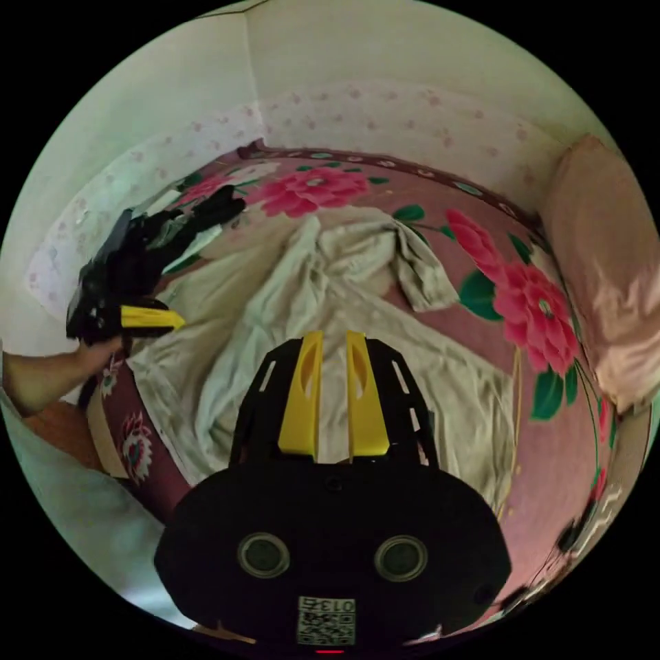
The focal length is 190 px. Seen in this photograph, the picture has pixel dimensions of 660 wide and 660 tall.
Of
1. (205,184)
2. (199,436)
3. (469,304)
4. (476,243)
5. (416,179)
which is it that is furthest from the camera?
(205,184)

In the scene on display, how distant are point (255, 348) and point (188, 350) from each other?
0.161 m

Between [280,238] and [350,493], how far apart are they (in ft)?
1.952

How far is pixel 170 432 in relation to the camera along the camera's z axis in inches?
10.45

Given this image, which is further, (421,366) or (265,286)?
(265,286)

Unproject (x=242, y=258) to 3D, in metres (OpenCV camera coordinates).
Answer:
(-0.250, -0.216, 0.482)

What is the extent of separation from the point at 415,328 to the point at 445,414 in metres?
0.172

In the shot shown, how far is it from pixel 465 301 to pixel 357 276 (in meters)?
0.264

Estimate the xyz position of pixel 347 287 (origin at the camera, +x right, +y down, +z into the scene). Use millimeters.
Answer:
(33, -105, 411)

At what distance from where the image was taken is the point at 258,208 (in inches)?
24.93

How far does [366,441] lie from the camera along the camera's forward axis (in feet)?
0.203

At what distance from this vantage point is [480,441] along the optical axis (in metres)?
0.243

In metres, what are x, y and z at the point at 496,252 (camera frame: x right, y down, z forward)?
(0.563, -0.285, 0.485)

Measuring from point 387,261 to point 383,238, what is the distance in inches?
2.19

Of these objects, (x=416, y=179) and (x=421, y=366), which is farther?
(x=416, y=179)

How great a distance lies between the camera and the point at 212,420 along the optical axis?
0.924 ft

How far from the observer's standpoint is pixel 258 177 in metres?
0.862

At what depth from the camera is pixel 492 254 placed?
1.570 ft

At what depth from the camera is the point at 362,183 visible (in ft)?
2.340

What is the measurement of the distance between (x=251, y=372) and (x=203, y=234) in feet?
1.882

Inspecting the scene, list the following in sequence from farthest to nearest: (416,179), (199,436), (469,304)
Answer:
(416,179) → (469,304) → (199,436)

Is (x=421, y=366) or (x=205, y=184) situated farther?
(x=205, y=184)

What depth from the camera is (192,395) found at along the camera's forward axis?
0.984ft
